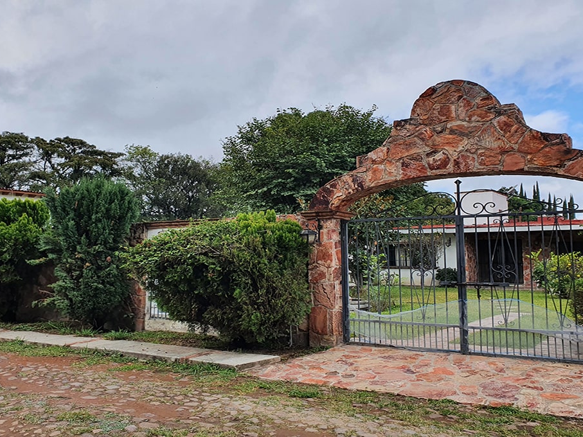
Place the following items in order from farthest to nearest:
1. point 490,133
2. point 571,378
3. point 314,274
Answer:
point 314,274 → point 490,133 → point 571,378

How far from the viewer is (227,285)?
639 centimetres

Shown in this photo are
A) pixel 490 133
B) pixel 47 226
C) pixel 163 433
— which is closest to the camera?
pixel 163 433

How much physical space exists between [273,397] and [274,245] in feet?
7.69

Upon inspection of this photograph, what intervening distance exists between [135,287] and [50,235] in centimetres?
176

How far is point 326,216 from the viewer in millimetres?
7189

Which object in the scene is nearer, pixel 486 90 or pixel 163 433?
pixel 163 433

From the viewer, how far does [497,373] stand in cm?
549

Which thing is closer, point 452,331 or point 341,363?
point 341,363

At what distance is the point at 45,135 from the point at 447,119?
110ft

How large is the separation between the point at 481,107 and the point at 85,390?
569cm

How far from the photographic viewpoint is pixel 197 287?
6441 millimetres

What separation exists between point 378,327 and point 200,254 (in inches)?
112

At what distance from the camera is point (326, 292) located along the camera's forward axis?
717 cm

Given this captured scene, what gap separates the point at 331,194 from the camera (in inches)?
280

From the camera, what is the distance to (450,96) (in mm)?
6438

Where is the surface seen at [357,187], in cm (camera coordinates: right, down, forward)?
(94, -44, 696)

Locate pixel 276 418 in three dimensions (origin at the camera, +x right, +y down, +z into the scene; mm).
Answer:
(-122, 1646, 4010)

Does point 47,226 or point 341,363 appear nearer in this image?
point 341,363

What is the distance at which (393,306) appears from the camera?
1137 cm

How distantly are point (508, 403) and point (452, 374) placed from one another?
1093mm

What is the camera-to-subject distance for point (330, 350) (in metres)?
6.90

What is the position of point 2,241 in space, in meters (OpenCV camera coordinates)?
(-5.47, 0.45, 9.14)
